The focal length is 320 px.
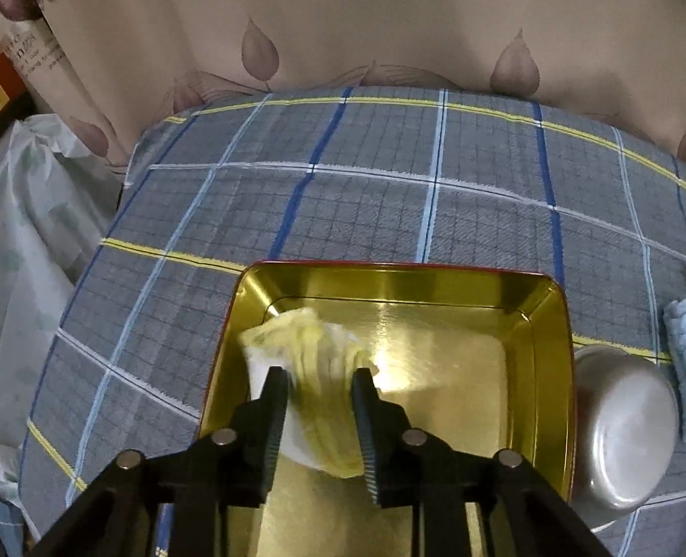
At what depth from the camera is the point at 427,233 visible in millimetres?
217

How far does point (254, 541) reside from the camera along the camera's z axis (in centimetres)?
13.4

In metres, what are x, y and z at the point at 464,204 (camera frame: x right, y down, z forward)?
(0.092, -0.056, 0.225)

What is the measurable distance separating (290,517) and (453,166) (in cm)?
27.9

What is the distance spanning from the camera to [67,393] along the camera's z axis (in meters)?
0.191

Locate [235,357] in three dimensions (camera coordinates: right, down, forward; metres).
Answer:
(-0.056, 0.041, 0.155)

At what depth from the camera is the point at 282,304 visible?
18.8 cm

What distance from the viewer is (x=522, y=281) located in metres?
0.147

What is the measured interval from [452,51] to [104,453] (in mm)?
470

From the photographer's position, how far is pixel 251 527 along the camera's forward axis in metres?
0.138

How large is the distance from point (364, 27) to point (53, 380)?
46.6 cm

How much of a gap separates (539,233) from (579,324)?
7.3 cm

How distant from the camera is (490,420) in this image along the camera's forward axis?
0.502 feet

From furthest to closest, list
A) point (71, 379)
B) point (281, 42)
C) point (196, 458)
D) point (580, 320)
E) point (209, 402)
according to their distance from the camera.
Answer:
point (281, 42), point (71, 379), point (580, 320), point (209, 402), point (196, 458)

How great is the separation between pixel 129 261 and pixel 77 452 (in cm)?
18.5

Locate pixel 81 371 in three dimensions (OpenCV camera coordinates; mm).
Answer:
(-228, 81, 201)

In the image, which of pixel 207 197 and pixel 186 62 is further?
pixel 186 62

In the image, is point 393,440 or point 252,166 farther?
point 252,166

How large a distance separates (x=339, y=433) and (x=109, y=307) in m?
0.241

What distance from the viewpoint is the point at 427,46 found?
0.812ft

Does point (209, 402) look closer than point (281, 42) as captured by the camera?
Yes

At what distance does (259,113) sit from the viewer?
32.5 cm

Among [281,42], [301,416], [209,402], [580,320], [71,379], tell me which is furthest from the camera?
[281,42]
